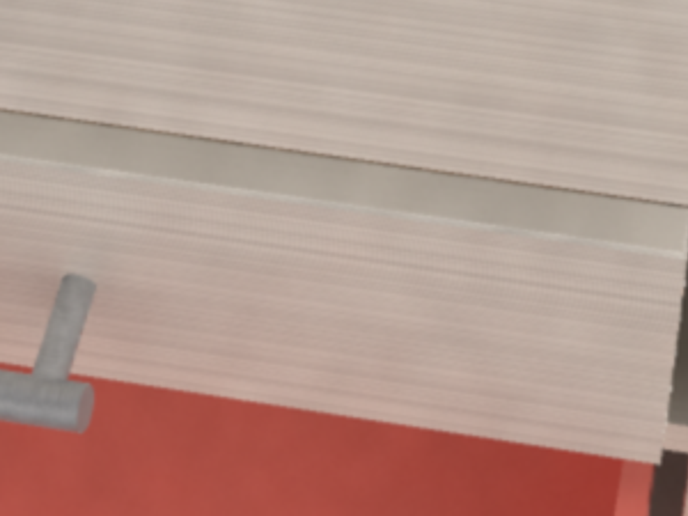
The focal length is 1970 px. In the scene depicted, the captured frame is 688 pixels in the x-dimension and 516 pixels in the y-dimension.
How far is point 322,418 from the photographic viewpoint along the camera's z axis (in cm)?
62.5

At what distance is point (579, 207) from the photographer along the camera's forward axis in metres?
0.39

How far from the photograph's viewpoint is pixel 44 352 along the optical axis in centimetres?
44.2

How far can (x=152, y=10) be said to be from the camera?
34.9 cm

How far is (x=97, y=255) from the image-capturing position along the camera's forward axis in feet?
1.44

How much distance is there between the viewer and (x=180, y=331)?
466mm
